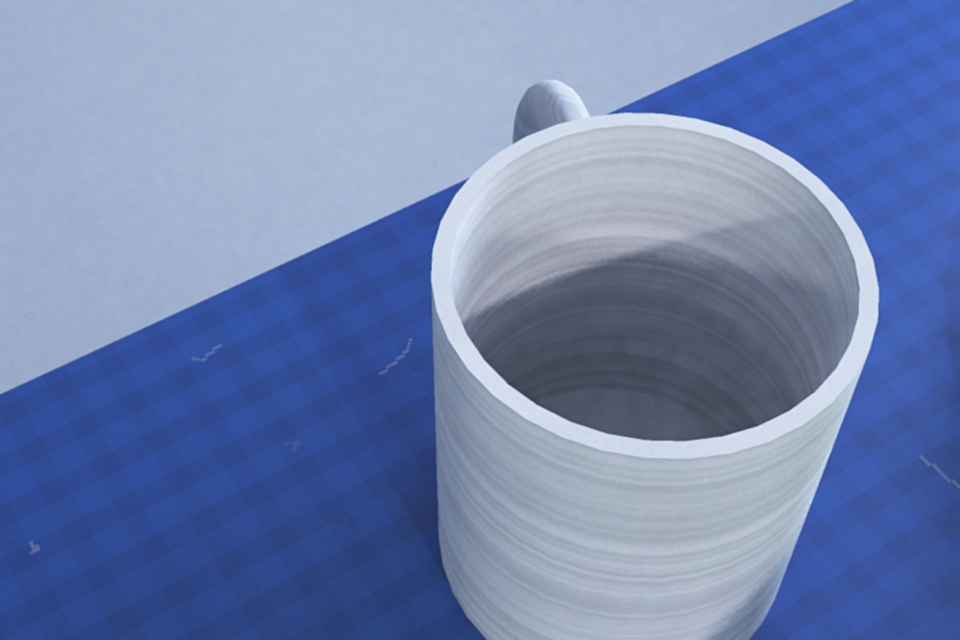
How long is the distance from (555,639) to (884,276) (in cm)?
13.4

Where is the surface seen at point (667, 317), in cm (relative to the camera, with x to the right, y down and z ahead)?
(3.9, -0.1, 29.3)

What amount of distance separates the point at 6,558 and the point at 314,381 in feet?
0.25

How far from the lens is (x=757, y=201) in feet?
0.84

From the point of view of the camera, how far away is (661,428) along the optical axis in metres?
0.31

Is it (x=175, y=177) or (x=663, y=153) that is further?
(x=175, y=177)

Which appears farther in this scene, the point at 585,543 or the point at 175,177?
the point at 175,177

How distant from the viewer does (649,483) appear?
215 mm

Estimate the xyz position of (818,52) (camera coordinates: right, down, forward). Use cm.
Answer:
(9.3, -7.4, 39.1)

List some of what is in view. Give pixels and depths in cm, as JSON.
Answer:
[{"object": "mug", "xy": [641, 341], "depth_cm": 30.2}]

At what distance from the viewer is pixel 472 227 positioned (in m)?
0.25

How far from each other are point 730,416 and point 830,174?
0.09 m

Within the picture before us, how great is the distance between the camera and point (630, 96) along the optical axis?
4.910 ft

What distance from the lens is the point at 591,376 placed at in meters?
0.31

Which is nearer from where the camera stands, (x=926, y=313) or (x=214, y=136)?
(x=926, y=313)

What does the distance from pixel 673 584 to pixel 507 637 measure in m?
0.05

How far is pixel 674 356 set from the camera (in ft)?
0.99

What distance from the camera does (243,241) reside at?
1.37m
